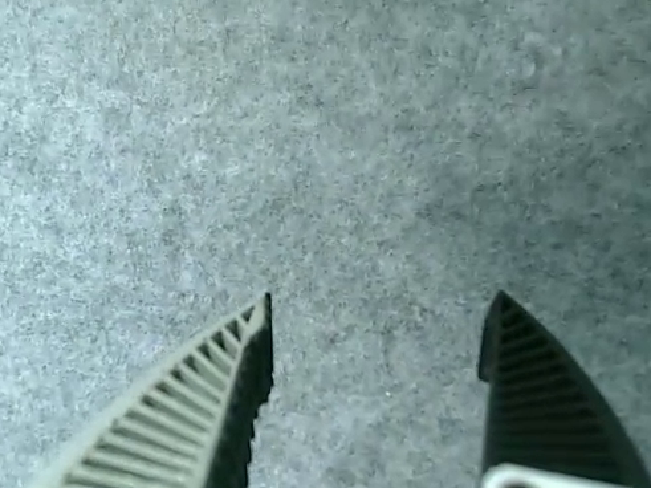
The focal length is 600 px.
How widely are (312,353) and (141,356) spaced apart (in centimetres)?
6.9

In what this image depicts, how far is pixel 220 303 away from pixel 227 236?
0.081ft

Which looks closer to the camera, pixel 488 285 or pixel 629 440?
pixel 629 440

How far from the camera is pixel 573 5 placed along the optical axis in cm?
19.4

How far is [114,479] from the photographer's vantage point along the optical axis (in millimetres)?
83

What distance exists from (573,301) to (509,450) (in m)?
0.121

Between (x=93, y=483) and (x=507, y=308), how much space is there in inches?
3.22

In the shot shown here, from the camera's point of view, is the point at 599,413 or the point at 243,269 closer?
the point at 599,413

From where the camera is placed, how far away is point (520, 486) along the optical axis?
77 mm

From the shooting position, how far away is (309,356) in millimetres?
215

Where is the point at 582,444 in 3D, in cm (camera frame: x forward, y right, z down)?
(8.5, 3.6, 2.8)

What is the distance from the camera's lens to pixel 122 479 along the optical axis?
0.083 meters

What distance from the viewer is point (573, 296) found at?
0.194 meters

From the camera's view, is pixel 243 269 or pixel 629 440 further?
pixel 243 269

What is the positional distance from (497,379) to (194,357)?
0.053m

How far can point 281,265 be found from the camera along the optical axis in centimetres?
21.9

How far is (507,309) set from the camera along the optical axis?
12.2 centimetres

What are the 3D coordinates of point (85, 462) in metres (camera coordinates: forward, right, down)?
(0.086, -0.034, 0.031)

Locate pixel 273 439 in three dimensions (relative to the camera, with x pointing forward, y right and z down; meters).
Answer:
(0.219, -0.019, 0.071)

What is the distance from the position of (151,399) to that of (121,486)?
0.057 ft

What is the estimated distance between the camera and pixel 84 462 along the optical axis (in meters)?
0.086
